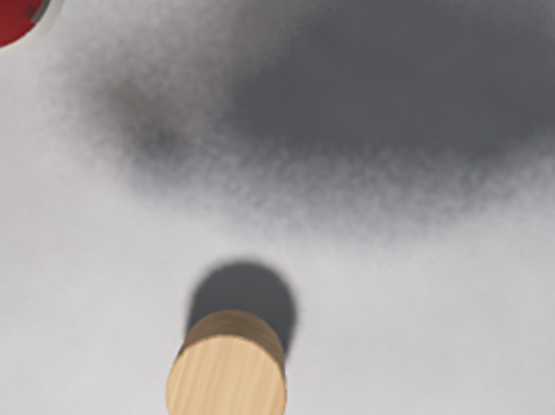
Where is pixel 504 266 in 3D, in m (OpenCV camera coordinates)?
(0.074, 0.019, 0.289)

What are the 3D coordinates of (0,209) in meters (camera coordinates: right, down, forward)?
(-0.094, 0.001, 0.286)

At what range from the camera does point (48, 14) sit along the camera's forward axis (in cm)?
27.1

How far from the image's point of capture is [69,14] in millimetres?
282

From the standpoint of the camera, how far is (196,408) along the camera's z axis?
0.249 metres

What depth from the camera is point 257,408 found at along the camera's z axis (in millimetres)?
249

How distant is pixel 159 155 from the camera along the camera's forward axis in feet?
0.936

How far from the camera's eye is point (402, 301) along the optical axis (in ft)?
0.948

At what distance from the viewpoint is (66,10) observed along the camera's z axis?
28.2 cm

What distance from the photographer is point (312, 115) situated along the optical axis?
28.5 cm
